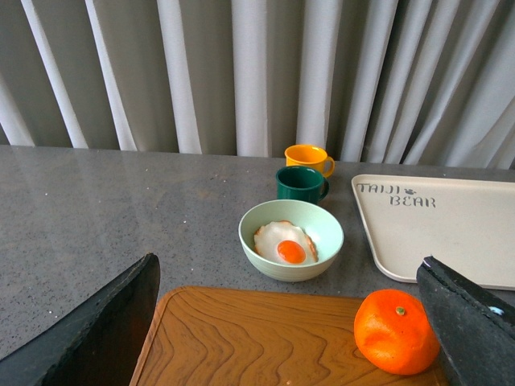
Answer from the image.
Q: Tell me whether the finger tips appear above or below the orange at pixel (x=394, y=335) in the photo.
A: above
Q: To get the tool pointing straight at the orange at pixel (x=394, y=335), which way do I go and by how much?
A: 108 millimeters right, 167 millimeters down
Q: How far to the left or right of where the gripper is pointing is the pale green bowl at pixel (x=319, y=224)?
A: 76 millimeters right
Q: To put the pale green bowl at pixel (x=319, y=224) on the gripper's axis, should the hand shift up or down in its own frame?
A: down
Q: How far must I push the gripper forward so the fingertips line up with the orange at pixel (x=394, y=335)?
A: approximately 98 millimeters
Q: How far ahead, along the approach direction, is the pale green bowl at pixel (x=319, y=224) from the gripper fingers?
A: approximately 285 millimeters
